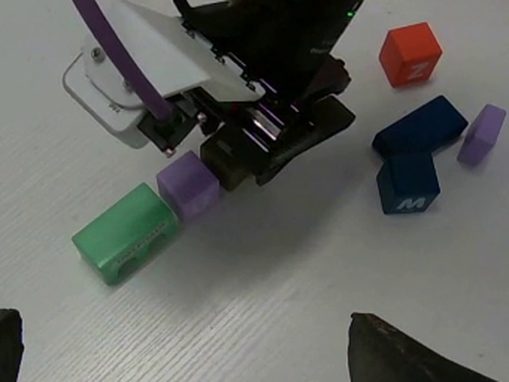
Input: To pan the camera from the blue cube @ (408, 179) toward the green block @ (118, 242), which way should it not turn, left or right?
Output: right
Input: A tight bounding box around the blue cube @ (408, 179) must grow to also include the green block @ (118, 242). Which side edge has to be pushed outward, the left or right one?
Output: left
